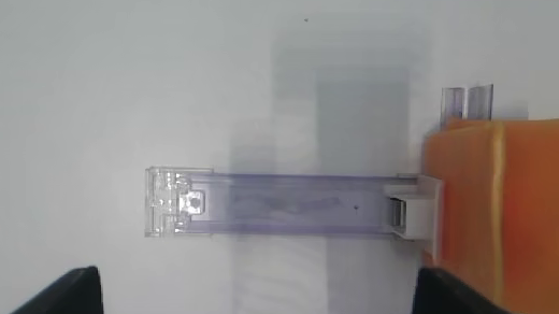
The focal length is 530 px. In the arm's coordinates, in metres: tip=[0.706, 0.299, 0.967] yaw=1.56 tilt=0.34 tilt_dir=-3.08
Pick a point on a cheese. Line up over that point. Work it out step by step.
Cheese: pixel (511, 224)
Going straight down, the gripper lands at: (260, 204)
Error right in the picture ≈ 0.099 m
Error up in the picture ≈ 0.001 m
Picture right, in the arm's axes = (cos(yaw), sin(yaw)) = (cos(1.56), sin(1.56)) = (0.011, 1.000)
Picture up, in the arm's axes = (-sin(yaw), cos(yaw)) = (-1.000, 0.011)
Move = error right × picture right + error up × picture up = 0.099 × (0.011, 1.000) + 0.001 × (-1.000, 0.011) = (0.000, 0.099) m
New position = tip + move = (0.706, 0.299) + (0.000, 0.099) = (0.706, 0.398) m
Length of the move = √(0.000² + 0.099²) = 0.099 m
Already lined up (within 0.02 m)? 0.099 ≥ 0.02, so no
